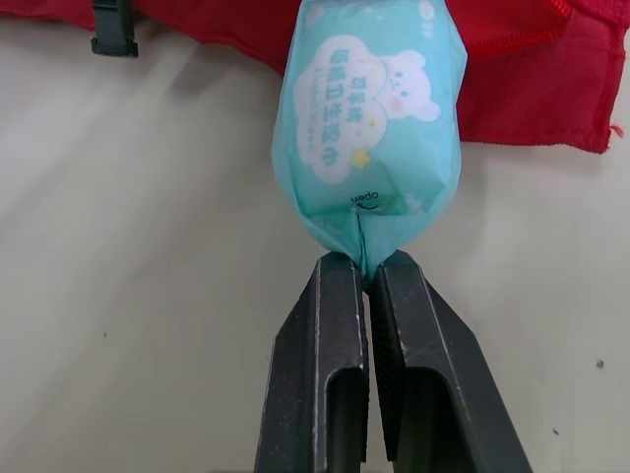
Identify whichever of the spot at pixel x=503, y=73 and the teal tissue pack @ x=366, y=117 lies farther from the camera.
the spot at pixel x=503, y=73
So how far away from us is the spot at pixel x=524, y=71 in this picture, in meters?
0.116 meters
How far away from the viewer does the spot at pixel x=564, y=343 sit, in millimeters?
98 millimeters
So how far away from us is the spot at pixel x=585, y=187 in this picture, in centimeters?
11.3 centimeters
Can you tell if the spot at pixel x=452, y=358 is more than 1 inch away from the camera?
yes
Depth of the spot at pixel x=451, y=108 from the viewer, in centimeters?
9.1 centimeters
